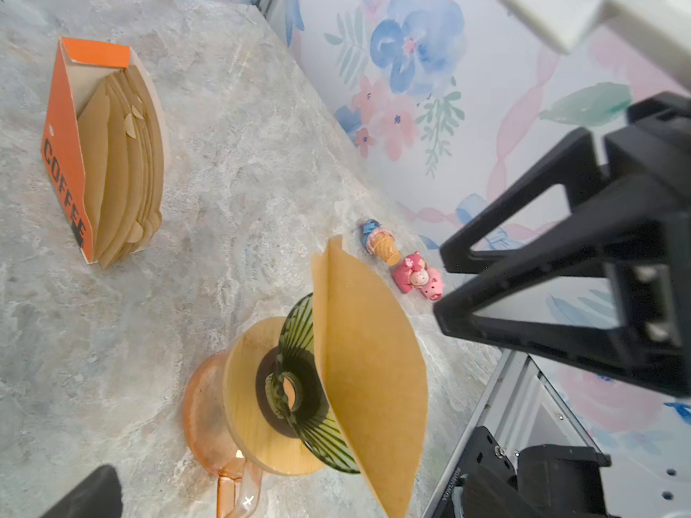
What depth would a depth sensor at the camera report for pixel (235, 469)?
A: 262 mm B: 1141 mm C: 428 mm D: 698 mm
A
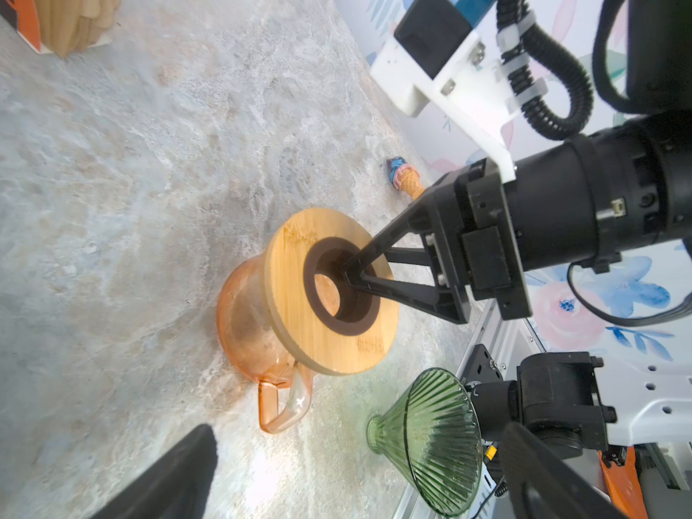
What depth would a depth sensor at the camera report for pixel (435, 41)?
A: 87 mm B: 142 mm C: 231 mm
B
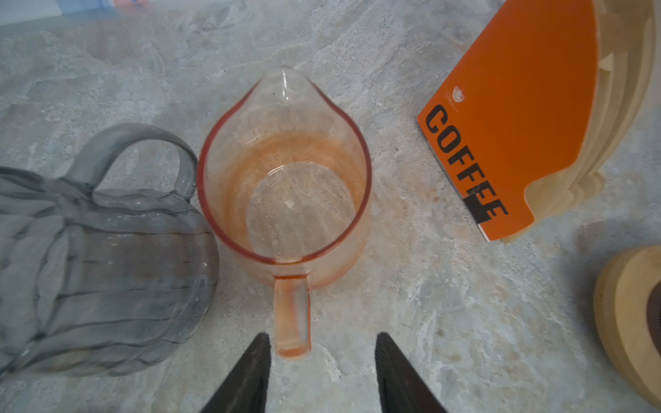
What depth would a depth sensor at the camera report for pixel (410, 99)?
A: 348 mm B: 77 mm C: 210 mm D: 127 mm
C
